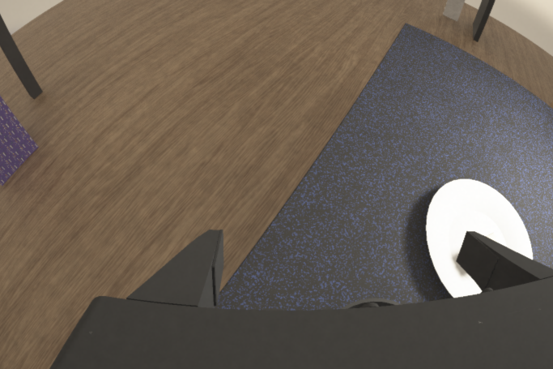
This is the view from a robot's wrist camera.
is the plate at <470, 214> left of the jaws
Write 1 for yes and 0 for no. 0
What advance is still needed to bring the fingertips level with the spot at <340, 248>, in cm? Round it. 17 cm
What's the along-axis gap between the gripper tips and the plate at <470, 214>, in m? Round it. 0.19 m
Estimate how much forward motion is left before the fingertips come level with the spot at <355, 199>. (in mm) 213 mm
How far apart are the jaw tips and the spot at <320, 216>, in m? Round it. 0.21 m
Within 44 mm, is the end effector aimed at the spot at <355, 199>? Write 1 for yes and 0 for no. 0
